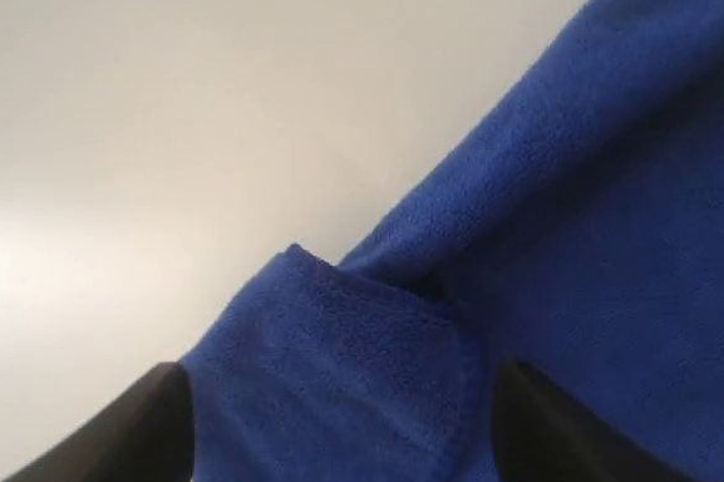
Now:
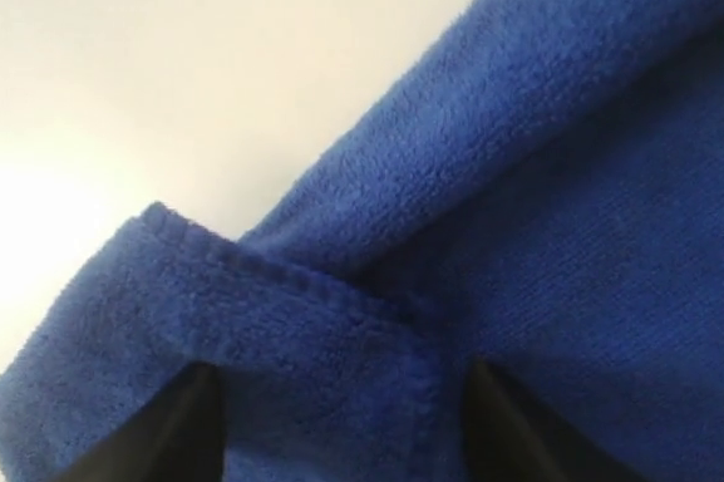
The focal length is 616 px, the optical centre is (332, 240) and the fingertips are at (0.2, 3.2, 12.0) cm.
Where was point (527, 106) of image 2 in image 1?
[536, 165]
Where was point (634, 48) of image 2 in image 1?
[599, 131]
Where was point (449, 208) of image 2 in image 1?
[486, 232]
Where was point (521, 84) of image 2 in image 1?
[532, 152]
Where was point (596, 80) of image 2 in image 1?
[577, 151]
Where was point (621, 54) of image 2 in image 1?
[592, 135]
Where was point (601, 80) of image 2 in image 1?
[580, 151]
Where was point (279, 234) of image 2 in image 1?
[374, 251]
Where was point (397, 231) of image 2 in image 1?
[455, 245]
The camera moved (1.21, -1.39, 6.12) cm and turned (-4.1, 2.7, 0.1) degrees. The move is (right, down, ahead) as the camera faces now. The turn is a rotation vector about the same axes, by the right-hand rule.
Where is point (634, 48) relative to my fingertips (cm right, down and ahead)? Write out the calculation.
Match in image 1: (599, 131)
Lens distortion: small
Without the rotation = (599, 131) rotated by (4.1, -2.7, -0.1) degrees = (569, 87)
Shift in x = 569 - 634 = -65 px
Pixels from centre = 569 - 332 = 237 px
Depth = (focal length × move right - pixels from centre × move ahead) / shift = (616 × 1.21 - 237 × 6.12) / (-65) = (745.36 - 1450.44) / (-65) = -705.08 / (-65) = 10.8 cm
Right of the camera = (x - centre x) × depth / focal length = (634 - 332) × 10.8 / 616 = 5.3 cm
Down from the camera = (y - centre y) × depth / focal length = (48 - 240) × 10.8 / 616 = -3.4 cm
From the fingertips = (right, down, depth) - fingertips = (5.3, -3.4, 10.8) - (0.2, 3.2, 12.0) = (5.1, -6.6, -1.2) cm
Between the fingers? no
